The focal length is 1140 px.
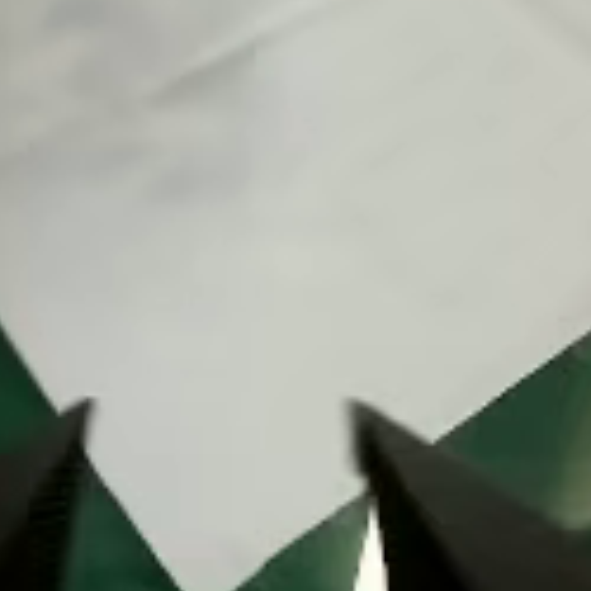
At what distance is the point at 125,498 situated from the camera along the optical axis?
0.35 metres

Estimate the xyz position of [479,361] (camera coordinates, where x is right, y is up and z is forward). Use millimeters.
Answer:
(66, -24, 413)

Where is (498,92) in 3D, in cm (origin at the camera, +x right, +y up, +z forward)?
(6.4, 6.4, 36.2)

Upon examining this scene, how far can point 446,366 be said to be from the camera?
1.327ft

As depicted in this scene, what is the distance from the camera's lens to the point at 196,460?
0.36 meters

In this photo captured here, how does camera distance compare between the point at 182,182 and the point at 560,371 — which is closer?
the point at 182,182

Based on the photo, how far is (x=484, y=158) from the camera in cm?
37.2

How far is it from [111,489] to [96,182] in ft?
0.34

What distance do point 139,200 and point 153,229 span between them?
1.0 centimetres

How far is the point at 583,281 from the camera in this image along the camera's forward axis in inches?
16.69

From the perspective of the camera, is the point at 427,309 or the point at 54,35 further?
the point at 427,309

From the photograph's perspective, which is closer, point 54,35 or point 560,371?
point 54,35

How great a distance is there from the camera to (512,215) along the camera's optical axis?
0.39 m

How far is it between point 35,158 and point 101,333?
59 mm

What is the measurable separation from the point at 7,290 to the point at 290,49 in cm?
10.3

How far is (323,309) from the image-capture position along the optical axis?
364mm

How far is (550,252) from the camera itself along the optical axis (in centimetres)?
40.8

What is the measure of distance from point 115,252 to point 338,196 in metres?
0.07

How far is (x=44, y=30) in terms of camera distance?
0.28 metres

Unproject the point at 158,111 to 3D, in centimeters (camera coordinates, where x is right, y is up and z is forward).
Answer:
(-3.7, 5.0, 30.2)

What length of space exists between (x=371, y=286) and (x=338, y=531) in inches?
3.87
